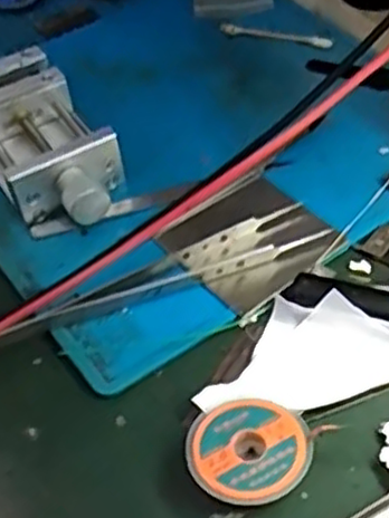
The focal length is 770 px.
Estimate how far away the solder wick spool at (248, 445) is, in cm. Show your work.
Endpoints: (184, 451), (313, 451)
Physical size ≈ 4.8 cm
Size in pixels = 313 - 184 = 129 px
Distance = focal length * physical size / size in pixels = 770 * 4.8 / 129 = 28.7 cm
